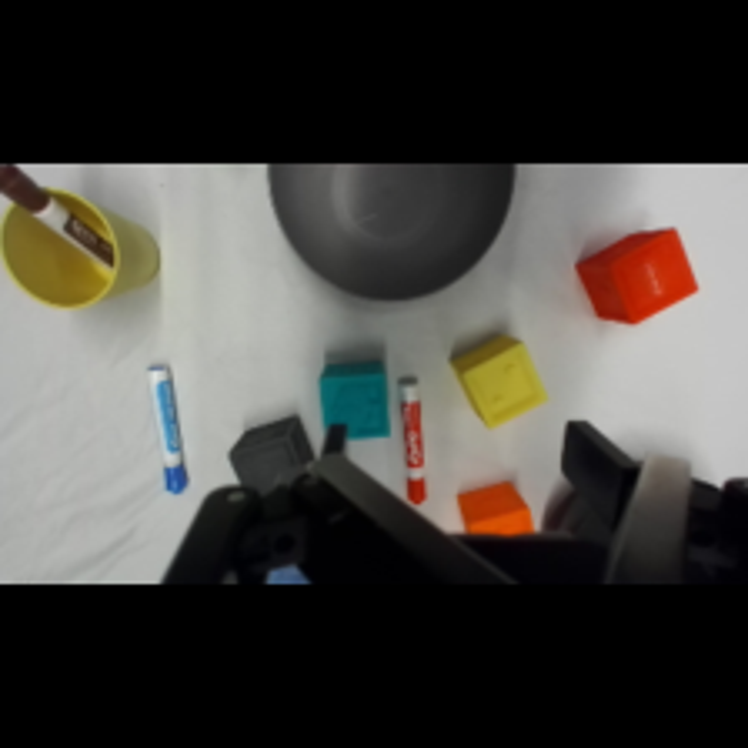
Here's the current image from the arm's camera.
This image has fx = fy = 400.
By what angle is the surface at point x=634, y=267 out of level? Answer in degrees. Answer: 5°
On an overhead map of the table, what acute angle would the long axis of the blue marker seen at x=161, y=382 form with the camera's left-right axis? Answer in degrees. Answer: 89°
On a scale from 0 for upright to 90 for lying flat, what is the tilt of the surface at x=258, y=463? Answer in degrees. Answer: 84°
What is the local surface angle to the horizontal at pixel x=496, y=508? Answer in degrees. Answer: 81°
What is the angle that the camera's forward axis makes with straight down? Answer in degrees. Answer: 13°
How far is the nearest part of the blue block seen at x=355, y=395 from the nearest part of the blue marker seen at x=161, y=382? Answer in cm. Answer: 14 centimeters
